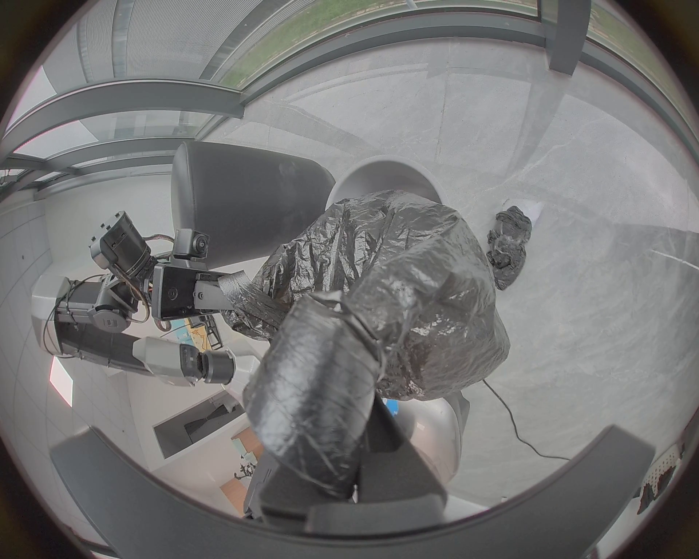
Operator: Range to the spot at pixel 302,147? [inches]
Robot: 24.2
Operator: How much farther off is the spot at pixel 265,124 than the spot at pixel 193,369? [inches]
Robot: 15.2
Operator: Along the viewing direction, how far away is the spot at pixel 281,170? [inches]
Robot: 15.5
